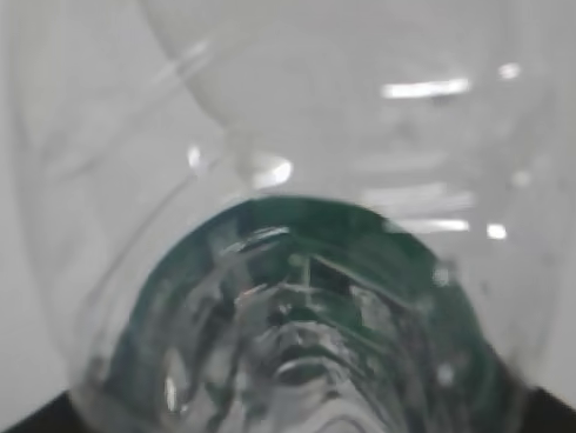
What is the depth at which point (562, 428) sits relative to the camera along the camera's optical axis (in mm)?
72

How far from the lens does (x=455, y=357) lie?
3.61 inches

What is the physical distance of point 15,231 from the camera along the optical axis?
29.7 cm

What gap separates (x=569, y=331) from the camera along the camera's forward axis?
0.37 m

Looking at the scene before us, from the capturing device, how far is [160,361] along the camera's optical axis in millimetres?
93

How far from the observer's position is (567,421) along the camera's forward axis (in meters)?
0.07

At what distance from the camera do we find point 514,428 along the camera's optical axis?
0.07m

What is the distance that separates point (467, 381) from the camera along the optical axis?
0.09m

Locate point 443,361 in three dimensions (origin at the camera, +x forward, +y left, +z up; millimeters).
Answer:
(93, -25, -23)

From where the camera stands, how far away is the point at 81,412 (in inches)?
3.05
